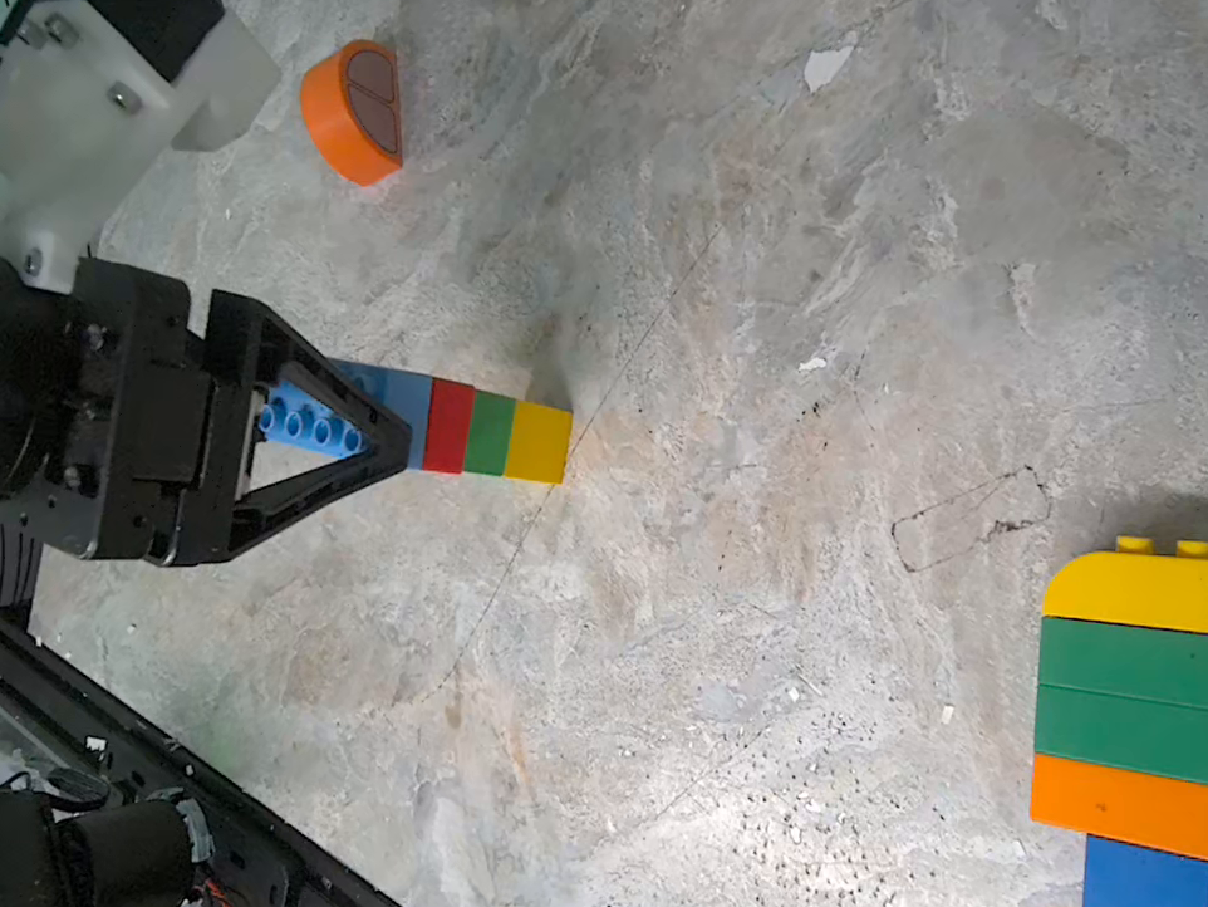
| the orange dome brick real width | 4.9 cm |
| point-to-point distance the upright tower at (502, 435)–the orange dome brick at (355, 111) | 20.8 cm |
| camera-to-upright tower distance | 35.2 cm |
